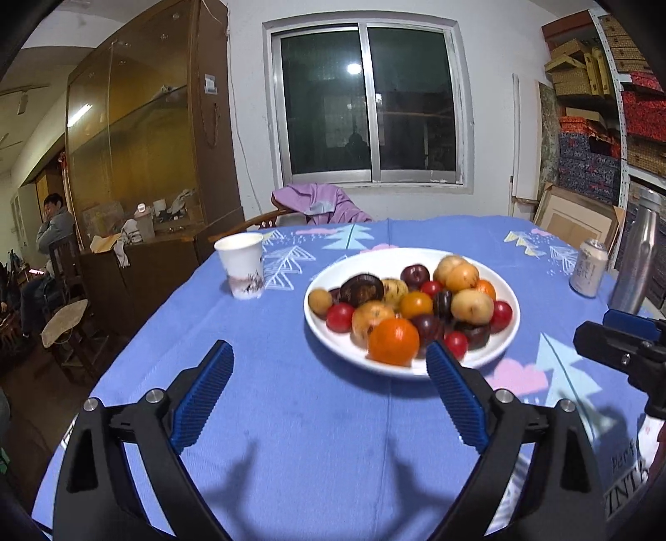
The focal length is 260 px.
From the image, the width of the white paper cup seen at (241, 252) is estimated at 58 millimeters.
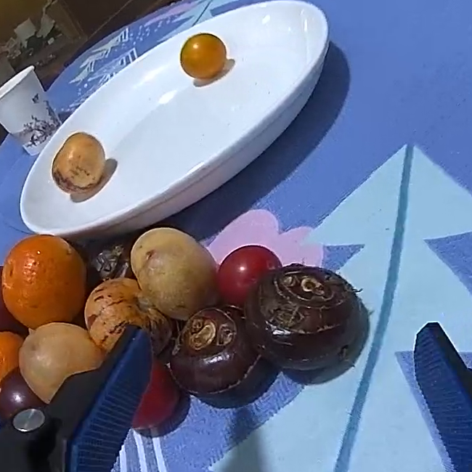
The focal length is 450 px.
From the image, the width of the dark brown fruit seen at (304, 314) is estimated at 40 millimeters.
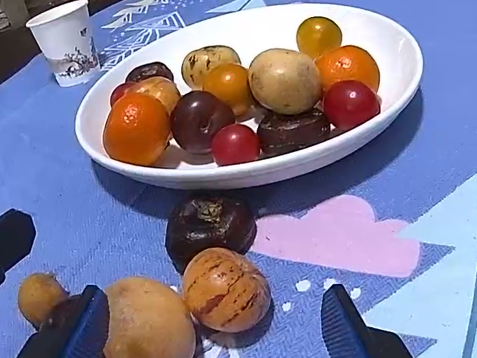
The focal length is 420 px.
From the image, the width of the tan fruit seen at (227, 294) is estimated at 37 millimeters.
